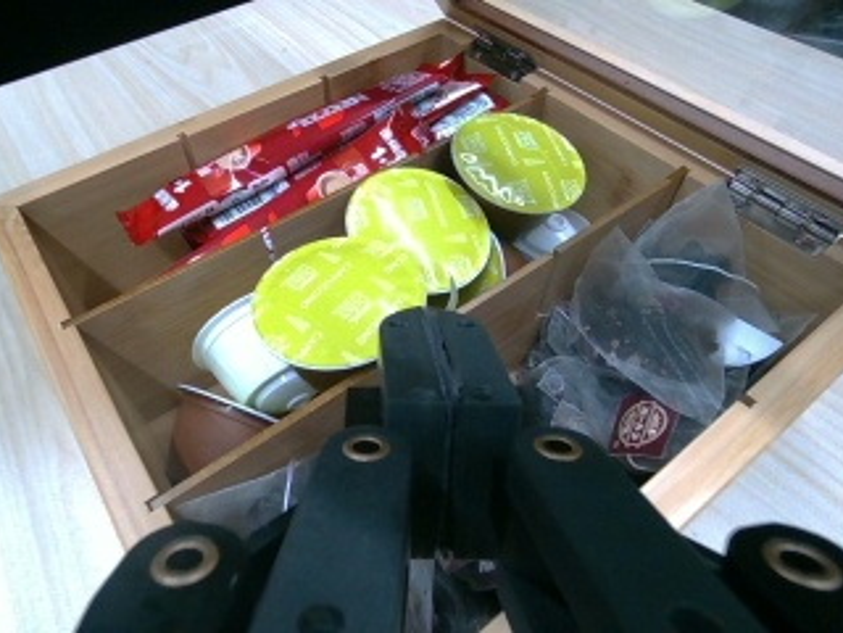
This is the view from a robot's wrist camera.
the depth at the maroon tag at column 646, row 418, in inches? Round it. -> 7
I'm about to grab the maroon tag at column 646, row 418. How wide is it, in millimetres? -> 16
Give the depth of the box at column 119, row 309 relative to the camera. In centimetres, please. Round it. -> 18
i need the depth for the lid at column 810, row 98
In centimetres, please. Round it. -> 37
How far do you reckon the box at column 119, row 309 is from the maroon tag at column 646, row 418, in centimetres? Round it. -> 16
